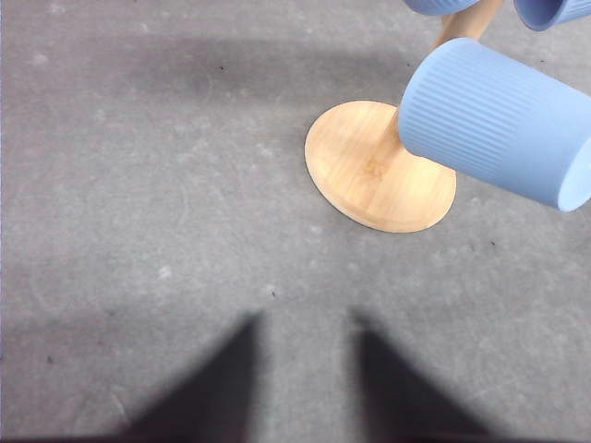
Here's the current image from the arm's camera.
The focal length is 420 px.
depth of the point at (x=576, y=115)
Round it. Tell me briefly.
The point at (x=576, y=115) lies at roughly 22 centimetres from the camera.
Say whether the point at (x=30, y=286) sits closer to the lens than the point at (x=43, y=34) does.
yes
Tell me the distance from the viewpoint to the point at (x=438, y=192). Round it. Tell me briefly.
From the lens, the point at (x=438, y=192) is about 40 centimetres away.
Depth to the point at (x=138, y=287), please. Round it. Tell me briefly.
The point at (x=138, y=287) lies at roughly 29 centimetres from the camera.
